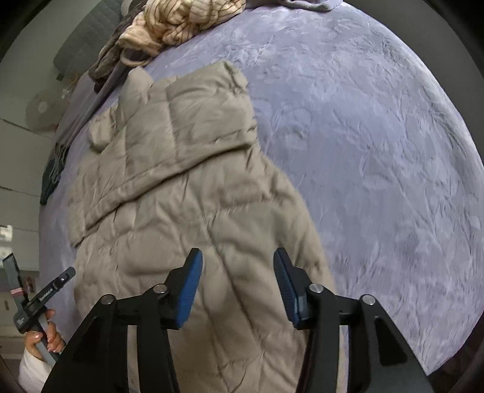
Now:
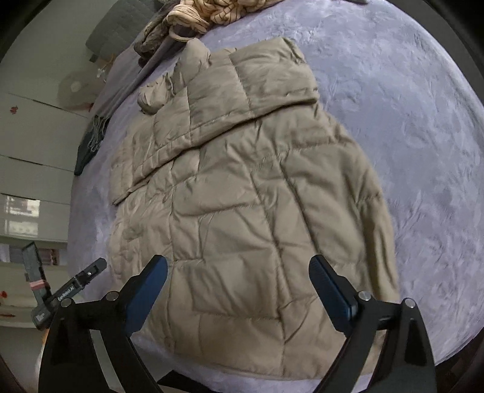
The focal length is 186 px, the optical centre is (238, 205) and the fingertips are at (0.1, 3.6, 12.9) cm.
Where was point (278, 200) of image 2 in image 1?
[206, 269]
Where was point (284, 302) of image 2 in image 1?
[223, 362]
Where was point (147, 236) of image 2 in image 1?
[100, 287]
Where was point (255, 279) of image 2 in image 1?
[194, 341]
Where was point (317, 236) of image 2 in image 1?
[247, 307]
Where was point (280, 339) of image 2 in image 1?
[224, 391]
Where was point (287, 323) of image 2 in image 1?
[228, 379]
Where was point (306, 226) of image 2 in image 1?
[236, 296]
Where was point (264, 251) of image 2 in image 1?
[198, 317]
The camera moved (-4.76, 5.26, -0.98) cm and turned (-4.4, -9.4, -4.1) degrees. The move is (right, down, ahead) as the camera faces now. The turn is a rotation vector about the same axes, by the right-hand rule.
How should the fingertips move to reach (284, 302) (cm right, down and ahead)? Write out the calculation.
Match in image 1: (223, 362)
Lens distortion: too large to triangulate
Depth ≈ 15.8 cm
Right of the camera ≈ 4.5 cm
Down from the camera ≈ 9.4 cm
Offset = (right, down, depth) - fingertips = (4.5, 9.4, 15.8) - (0.1, 3.6, 12.9) = (4.4, 5.8, 2.9) cm
Between the fingers? no
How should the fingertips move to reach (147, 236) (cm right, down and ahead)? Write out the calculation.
Match in image 1: (100, 287)
Lens distortion: too large to triangulate
Depth ≈ 28.1 cm
Right of the camera ≈ -15.2 cm
Down from the camera ≈ 5.2 cm
Offset = (right, down, depth) - fingertips = (-15.2, 5.2, 28.1) - (0.1, 3.6, 12.9) = (-15.3, 1.6, 15.2) cm
Between the fingers? no
